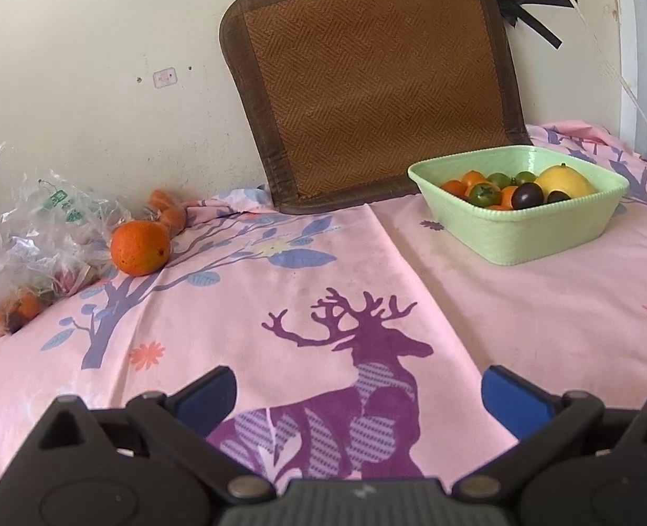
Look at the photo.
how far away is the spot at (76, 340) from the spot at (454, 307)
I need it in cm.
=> About 33.9 centimetres apart.
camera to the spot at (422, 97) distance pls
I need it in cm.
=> Looks like 49.7 centimetres.
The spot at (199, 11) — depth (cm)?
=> Its depth is about 43.5 centimetres.
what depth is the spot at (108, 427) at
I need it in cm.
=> I'd say 8.1 centimetres.
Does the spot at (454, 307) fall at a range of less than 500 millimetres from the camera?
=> yes
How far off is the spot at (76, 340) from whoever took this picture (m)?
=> The depth is 0.318 metres.
